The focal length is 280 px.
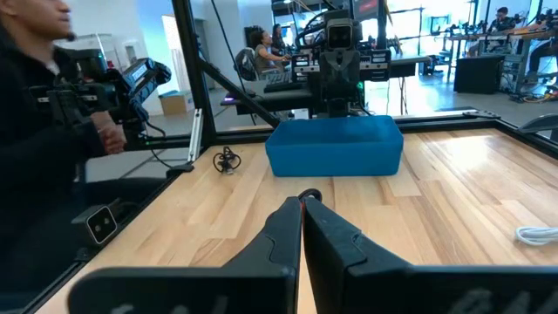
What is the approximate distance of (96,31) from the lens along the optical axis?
12.829 feet

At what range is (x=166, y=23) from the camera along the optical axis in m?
4.550

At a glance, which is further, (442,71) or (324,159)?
(442,71)

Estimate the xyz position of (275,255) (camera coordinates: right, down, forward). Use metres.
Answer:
(-0.001, 0.021, 0.062)

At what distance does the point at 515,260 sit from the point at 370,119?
391 mm

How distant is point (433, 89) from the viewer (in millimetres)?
4490

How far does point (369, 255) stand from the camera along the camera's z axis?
0.063m

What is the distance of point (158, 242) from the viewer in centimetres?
40.7

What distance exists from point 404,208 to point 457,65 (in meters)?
4.385

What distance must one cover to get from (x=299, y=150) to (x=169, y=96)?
4397mm

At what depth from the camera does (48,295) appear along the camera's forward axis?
13.10 inches

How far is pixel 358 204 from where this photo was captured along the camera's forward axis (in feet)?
1.436

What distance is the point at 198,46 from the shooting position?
0.706 metres

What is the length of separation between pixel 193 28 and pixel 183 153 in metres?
0.323

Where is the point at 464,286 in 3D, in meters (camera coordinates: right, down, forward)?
(0.024, 0.016, 0.036)

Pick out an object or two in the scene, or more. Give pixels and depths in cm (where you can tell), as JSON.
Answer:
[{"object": "person", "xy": [26, 148]}, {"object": "blue bin", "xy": [336, 146], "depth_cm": 49.0}]

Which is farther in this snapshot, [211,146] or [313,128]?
[211,146]
